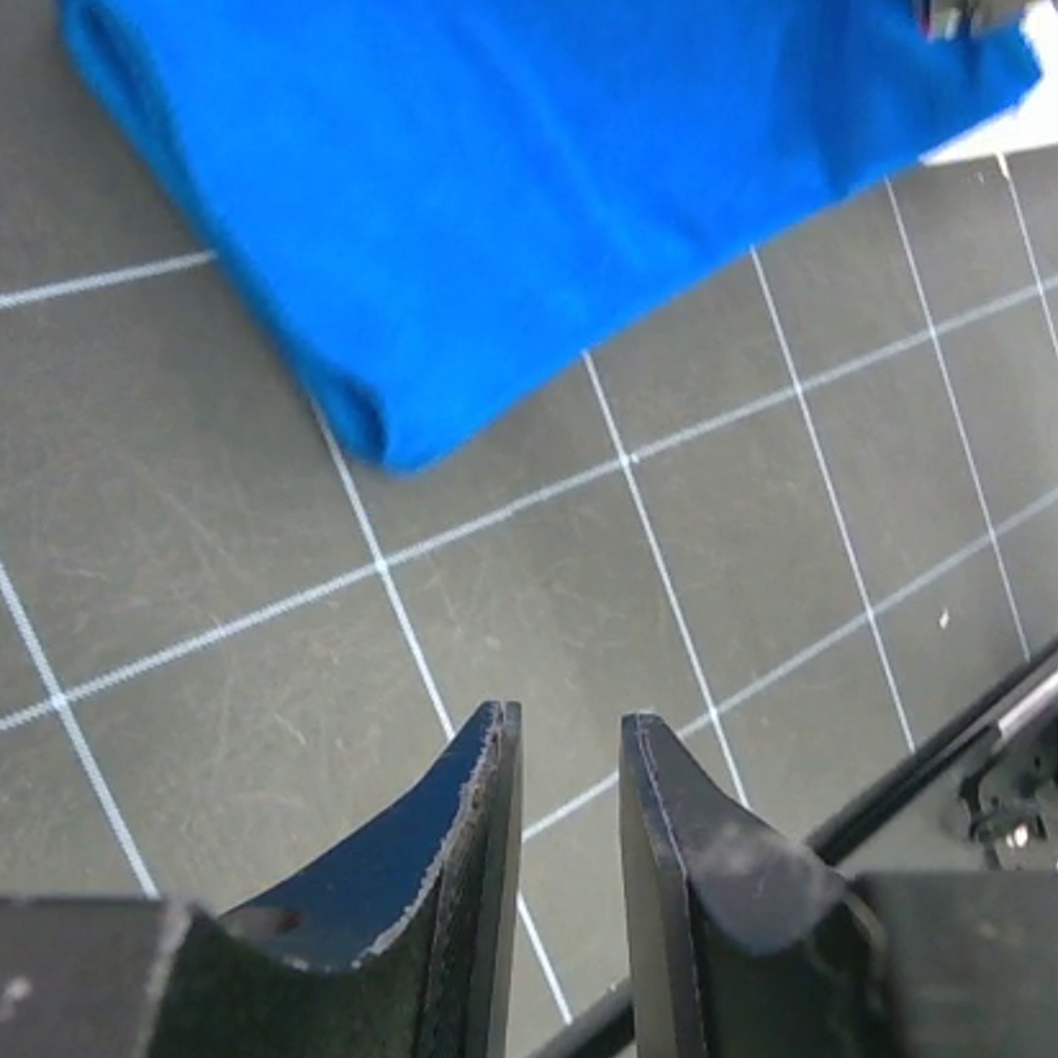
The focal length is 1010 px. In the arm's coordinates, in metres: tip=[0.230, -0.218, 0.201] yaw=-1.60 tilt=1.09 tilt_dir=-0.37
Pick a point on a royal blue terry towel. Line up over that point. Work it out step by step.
Royal blue terry towel: pixel (448, 175)
Spot straight below the gripper: (237, 715)
Error right in the picture ≈ 0.054 m
Error up in the picture ≈ 0.178 m
Picture right, in the arm's axes = (cos(yaw), sin(yaw)) = (cos(-1.60), sin(-1.60)) = (-0.029, -1.000)
Picture up, in the arm's axes = (-sin(yaw), cos(yaw)) = (1.000, -0.029)
Move = error right × picture right + error up × picture up = 0.054 × (-0.029, -1.000) + 0.178 × (1.000, -0.029) = (0.176, -0.059) m
Goal = tip + move = (0.230, -0.218) + (0.176, -0.059) = (0.406, -0.277) m
Length of the move = √(0.176² + (-0.059)²) = 0.186 m
Already lined up (within 0.02 m)? 0.186 ≥ 0.02, so no
